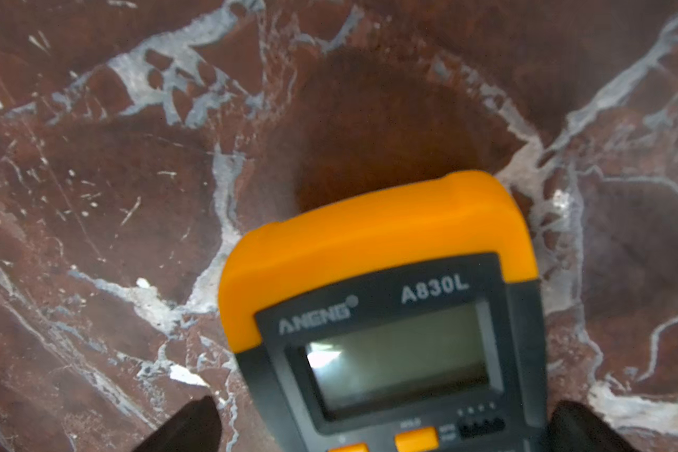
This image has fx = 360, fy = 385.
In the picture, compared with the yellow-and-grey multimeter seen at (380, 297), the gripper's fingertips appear lower.
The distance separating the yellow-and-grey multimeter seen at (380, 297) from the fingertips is 40 mm.
